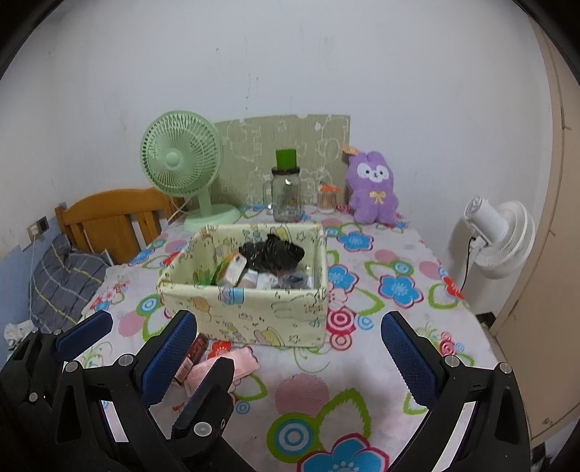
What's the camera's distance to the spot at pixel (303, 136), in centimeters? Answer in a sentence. The camera is separated from the spot at pixel (303, 136) by 59.5 centimeters.
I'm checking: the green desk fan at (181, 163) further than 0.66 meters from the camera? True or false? False
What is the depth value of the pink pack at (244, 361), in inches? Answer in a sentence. From the lens, the pink pack at (244, 361) is about 9.4 inches away.
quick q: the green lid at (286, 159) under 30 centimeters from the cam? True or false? False
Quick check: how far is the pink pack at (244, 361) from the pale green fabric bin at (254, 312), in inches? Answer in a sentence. The pink pack at (244, 361) and the pale green fabric bin at (254, 312) are 2.7 inches apart.
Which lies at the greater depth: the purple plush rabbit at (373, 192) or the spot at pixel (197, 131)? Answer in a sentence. Of the purple plush rabbit at (373, 192) and the spot at pixel (197, 131), the camera is farther from the purple plush rabbit at (373, 192).
